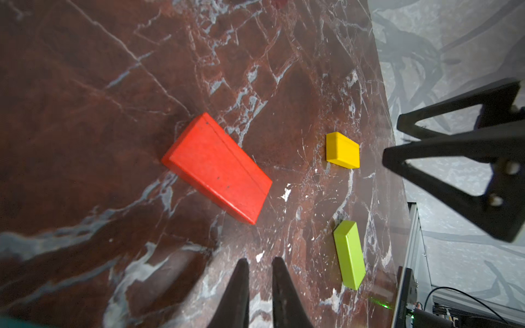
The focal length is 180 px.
Input: Up or down in my own frame, to aim at the yellow block at (341,148)?
Output: up
Input: is it lined up with the red corner block at (206,158) within 2.6 cm or not
(yes/no)
Output: no
Input: Tell me how much farther the gripper must advance to line up with the yellow block at (341,148).
Output: around 12.5 cm
Input: Going 0.9 cm along the direction the fingers point: short of the red corner block at (206,158) still? (yes/no)
Output: yes
